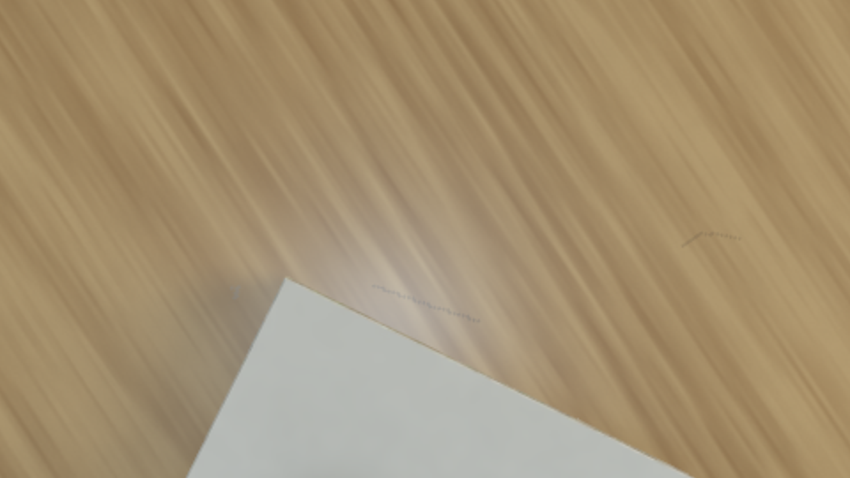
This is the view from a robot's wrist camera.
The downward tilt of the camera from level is 86 deg.
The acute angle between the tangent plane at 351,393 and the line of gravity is 90 deg.
